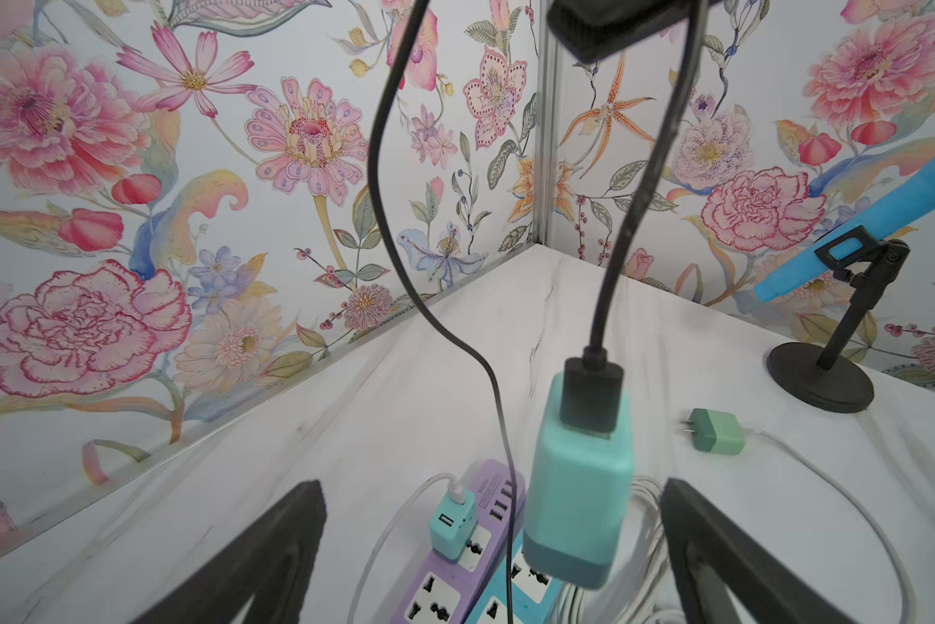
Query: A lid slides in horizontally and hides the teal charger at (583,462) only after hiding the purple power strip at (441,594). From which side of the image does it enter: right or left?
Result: Left
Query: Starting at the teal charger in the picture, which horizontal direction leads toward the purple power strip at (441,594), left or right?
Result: Left
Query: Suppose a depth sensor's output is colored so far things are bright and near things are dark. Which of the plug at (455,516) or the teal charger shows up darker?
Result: The teal charger
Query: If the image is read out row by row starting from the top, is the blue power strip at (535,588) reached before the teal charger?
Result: No
